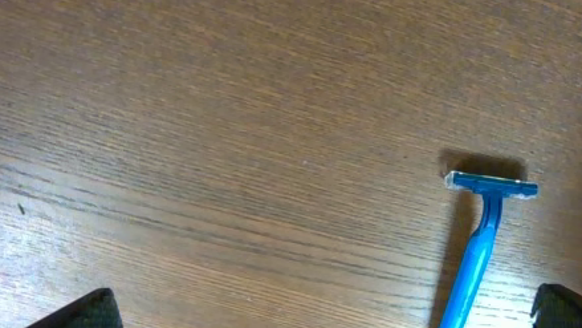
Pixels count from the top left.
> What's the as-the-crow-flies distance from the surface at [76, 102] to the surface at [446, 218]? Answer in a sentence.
The real-world distance between the surface at [76, 102] and the surface at [446, 218] is approximately 7.6 inches.
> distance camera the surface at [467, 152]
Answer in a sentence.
From the lens, the surface at [467, 152] is about 8.0 inches away.
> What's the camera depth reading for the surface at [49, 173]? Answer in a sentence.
From the lens, the surface at [49, 173] is about 9.1 inches away.
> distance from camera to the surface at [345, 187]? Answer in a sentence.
The distance from the camera to the surface at [345, 187] is 8.5 inches.
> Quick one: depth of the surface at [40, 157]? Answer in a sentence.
The z-distance from the camera to the surface at [40, 157] is 9.0 inches.
